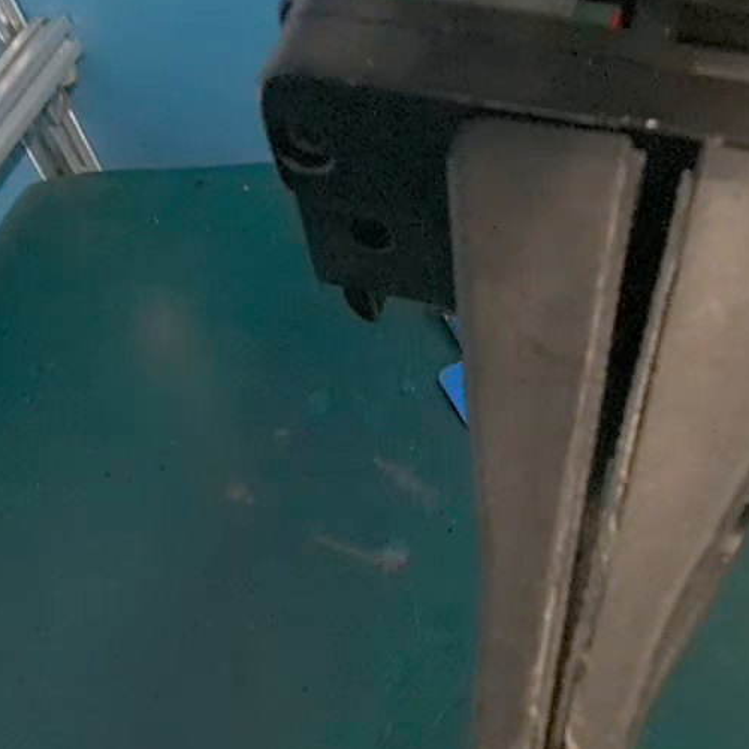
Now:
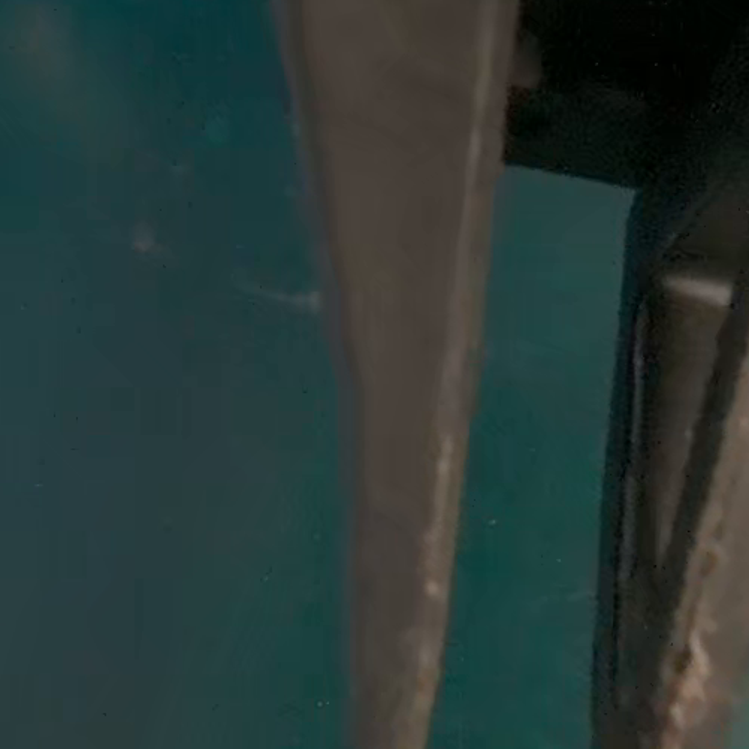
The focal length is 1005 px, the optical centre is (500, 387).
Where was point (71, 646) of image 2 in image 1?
out of view
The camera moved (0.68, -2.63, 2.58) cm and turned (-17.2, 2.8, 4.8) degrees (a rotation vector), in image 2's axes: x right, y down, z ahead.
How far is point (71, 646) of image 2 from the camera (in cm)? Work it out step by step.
In image 1: out of view, so can't triangulate
Estimated depth ≈ 42.5 cm
